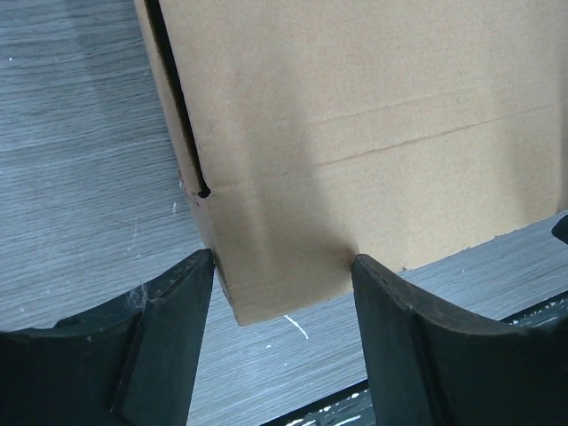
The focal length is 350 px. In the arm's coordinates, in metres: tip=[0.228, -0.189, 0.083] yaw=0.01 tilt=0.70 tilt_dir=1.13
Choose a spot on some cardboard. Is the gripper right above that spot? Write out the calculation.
Cardboard: pixel (391, 130)
Where the gripper would land: (279, 254)
Gap right in the image ~ 0.048 m
Gap up in the image ~ 0.053 m
Image right, in the arm's axes = (cos(yaw), sin(yaw)) = (cos(0.01), sin(0.01)) = (1.000, 0.010)
Image up, in the arm's axes = (-sin(yaw), cos(yaw)) = (-0.010, 1.000)
Move = gap right * image right + gap up * image up = 0.048 * (1.000, 0.010) + 0.053 * (-0.010, 1.000) = (0.047, 0.053) m
Goal = tip + move = (0.228, -0.189) + (0.047, 0.053) = (0.275, -0.136) m
Distance to move = sqrt(0.047**2 + 0.053**2) = 0.071 m
Lined up (within 0.02 m)? 0.071 >= 0.02, so no
